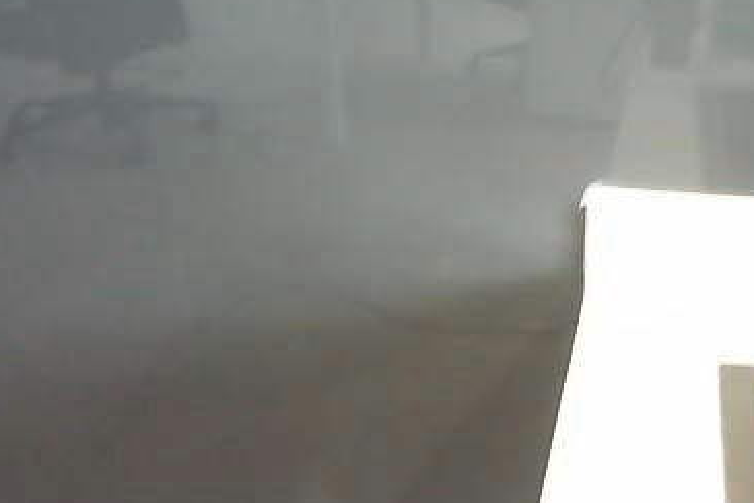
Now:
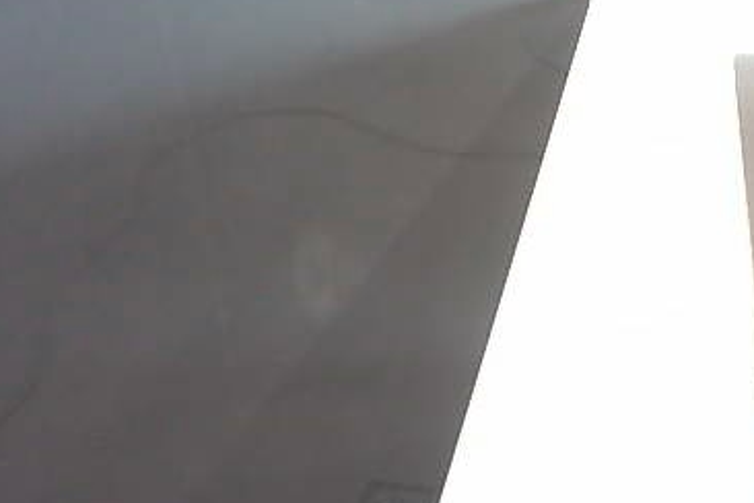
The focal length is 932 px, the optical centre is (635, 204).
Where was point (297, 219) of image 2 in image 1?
[308, 479]
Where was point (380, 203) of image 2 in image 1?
[388, 463]
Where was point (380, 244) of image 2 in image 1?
[387, 501]
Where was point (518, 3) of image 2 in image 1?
[521, 283]
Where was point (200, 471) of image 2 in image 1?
out of view
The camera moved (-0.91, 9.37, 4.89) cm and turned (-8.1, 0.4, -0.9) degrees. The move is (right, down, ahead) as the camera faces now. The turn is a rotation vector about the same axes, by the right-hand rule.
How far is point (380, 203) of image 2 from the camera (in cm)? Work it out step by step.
In image 1: (388, 463)
Lens distortion: small
With the camera's turn undone = (388, 463) rotated by (8.1, -0.4, 0.9) degrees = (385, 322)
Disparity in y = 322 - 203 = 119 px
Pixels from centre = 322 - 204 = 118 px
Depth = (focal length * move down - pixels from centre * move ahead) / disparity = (932 * 9.37 - 118 * 4.89) / 119 = (8732.84 - 577.02) / 119 = 8155.82 / 119 = 68.5 cm
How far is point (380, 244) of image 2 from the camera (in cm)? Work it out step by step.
In image 1: (387, 501)
Lens distortion: small
With the camera's turn undone = (387, 501) rotated by (8.1, -0.4, 0.9) degrees = (385, 358)
Disparity in y = 358 - 244 = 114 px
Pixels from centre = 358 - 204 = 154 px
Depth = (focal length * move down - pixels from centre * move ahead) / disparity = (932 * 9.37 - 154 * 4.89) / 114 = (8732.84 - 753.06) / 114 = 7979.78 / 114 = 70.0 cm
